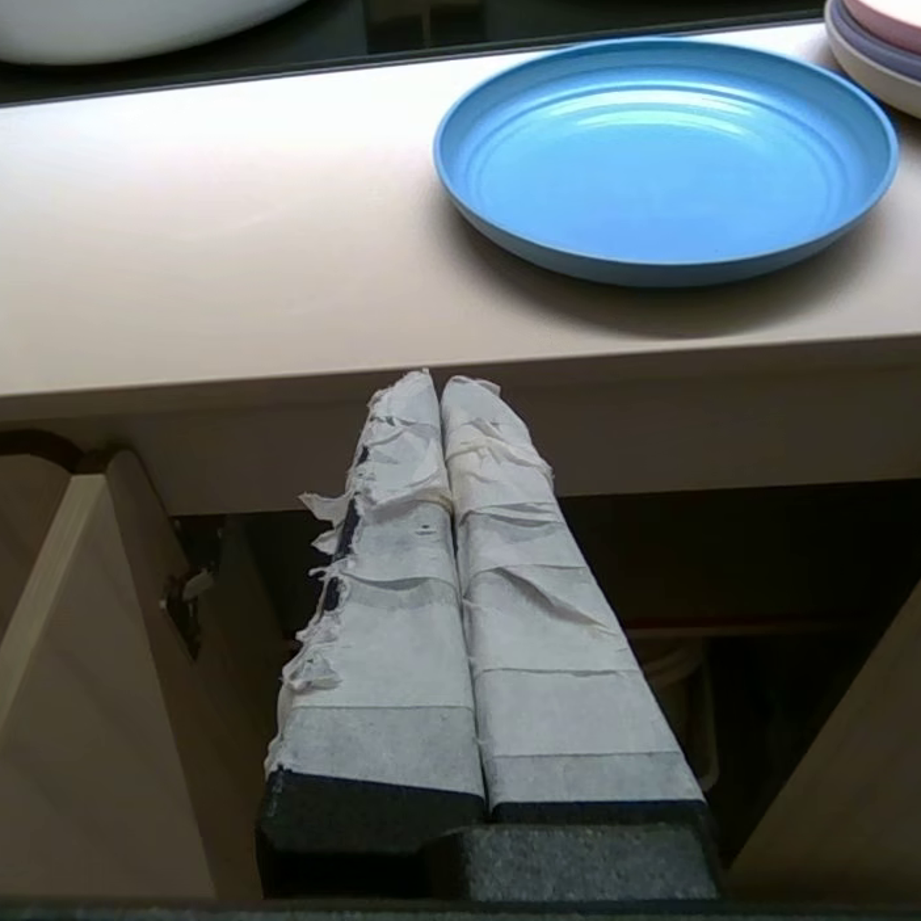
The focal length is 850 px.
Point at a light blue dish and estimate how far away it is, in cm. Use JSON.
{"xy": [667, 155], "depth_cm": 40.9}
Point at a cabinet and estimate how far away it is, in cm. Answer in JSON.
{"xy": [76, 685], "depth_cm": 34.9}
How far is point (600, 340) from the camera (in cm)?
33.1
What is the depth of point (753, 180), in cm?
38.6
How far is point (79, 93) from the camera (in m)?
0.542
